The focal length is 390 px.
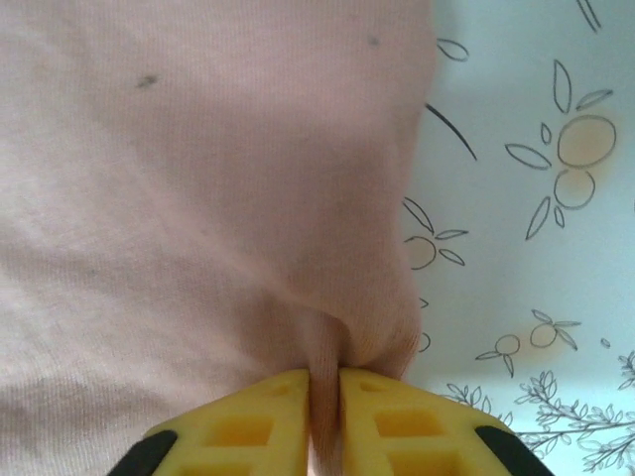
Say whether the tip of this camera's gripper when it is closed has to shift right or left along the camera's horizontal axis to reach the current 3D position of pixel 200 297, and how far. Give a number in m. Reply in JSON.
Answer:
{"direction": "left", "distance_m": 0.029}

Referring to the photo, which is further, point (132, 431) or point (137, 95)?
point (132, 431)

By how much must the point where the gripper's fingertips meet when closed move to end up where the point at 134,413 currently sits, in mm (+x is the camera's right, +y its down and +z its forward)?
(-48, 9, 3)

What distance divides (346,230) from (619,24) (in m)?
0.066

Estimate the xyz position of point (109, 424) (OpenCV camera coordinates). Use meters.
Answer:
(-0.053, 0.047, 0.097)

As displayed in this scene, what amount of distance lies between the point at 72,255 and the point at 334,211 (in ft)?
0.187

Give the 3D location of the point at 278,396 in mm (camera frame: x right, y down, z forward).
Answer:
(-8, 31, 76)

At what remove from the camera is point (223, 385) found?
0.096m

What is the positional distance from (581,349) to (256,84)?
9.9cm

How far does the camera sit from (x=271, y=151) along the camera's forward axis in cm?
7.9

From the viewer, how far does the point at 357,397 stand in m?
0.074

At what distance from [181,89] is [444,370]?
86mm

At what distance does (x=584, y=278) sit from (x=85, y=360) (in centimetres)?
11.9

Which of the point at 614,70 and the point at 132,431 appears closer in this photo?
the point at 614,70

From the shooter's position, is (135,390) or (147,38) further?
(135,390)

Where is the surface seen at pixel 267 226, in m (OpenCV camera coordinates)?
(-0.011, -0.002, 0.084)

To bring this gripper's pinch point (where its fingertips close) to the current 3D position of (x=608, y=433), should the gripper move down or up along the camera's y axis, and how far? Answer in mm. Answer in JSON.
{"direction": "down", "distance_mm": 18}

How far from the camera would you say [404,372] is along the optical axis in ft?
0.306

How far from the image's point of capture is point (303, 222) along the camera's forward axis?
83 millimetres

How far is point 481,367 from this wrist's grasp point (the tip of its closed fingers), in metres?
0.039

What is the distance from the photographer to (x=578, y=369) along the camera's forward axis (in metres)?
0.097

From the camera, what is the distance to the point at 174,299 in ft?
0.291

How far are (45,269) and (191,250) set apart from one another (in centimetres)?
3.1

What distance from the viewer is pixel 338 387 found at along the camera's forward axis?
88mm

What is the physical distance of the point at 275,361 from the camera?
9.3 centimetres
